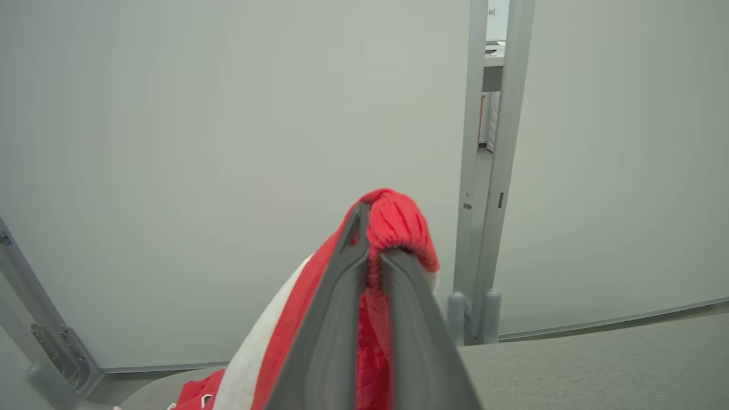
Question: Depth to the spot at (664, 185), please.
Answer: The spot at (664, 185) is at a depth of 57.7cm.

Question: Please report the distance between the lens and the spot at (595, 49).
Answer: The depth of the spot at (595, 49) is 48.0cm.

Question: Under 20cm from the camera, the spot at (270, 17)?
Answer: no

Question: Along the camera's viewing axis, how much farther is the spot at (56, 221) than the spot at (447, 53)?
Answer: The front-to-back separation from the spot at (447, 53) back to the spot at (56, 221) is 7.5cm.

Question: What's the range from the camera to the spot at (605, 181)?
Answer: The depth of the spot at (605, 181) is 56.7cm.

Question: How far off is the spot at (555, 273) from whoever took this picture?
Answer: The spot at (555, 273) is at a depth of 64.7cm.

